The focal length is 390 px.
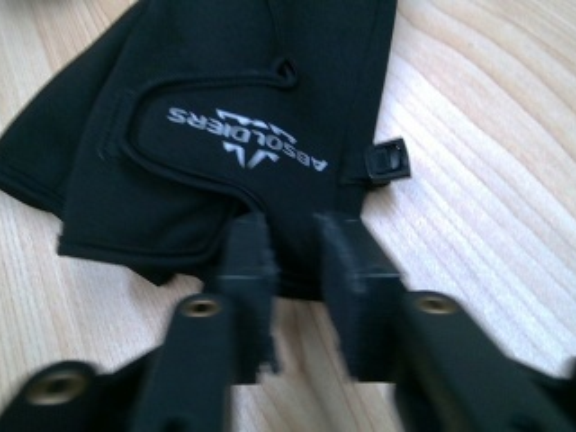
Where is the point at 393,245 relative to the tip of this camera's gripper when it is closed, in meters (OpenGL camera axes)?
(0.033, -0.003, -0.017)

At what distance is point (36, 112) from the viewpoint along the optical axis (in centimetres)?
14.1

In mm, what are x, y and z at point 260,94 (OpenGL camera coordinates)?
(-9, 37, -118)

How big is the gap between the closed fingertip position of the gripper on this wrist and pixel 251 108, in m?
0.039

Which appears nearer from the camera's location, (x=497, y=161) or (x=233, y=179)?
(x=233, y=179)

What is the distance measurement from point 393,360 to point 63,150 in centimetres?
13.2

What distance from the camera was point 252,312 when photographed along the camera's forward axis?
73 mm

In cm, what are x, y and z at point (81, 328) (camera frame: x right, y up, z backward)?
(-6.8, -3.7, -12.4)

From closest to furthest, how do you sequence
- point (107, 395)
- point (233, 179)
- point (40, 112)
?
point (107, 395), point (233, 179), point (40, 112)

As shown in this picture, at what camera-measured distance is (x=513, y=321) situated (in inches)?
4.71

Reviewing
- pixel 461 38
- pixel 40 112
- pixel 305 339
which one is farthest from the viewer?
pixel 461 38

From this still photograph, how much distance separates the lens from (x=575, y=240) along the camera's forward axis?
0.421ft

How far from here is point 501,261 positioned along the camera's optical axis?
12.7 cm

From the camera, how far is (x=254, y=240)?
0.086m

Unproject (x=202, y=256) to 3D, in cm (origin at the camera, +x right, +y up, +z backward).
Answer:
(-2.3, -1.1, -10.1)

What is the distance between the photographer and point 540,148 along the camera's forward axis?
142mm

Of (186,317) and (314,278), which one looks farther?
(314,278)

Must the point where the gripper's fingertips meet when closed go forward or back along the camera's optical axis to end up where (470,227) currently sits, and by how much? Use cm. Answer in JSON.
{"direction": "forward", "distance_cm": 1.9}

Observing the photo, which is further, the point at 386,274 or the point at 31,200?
the point at 31,200

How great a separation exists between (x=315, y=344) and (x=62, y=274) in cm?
9.0

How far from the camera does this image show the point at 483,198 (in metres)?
0.135

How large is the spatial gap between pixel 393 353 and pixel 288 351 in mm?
51

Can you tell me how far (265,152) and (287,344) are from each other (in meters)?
0.059

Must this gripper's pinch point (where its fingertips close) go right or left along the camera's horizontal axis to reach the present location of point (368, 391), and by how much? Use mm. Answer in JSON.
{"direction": "right", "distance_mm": 22}

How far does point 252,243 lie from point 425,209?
73 mm

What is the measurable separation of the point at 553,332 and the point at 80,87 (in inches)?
7.03

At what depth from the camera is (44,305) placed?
0.128m
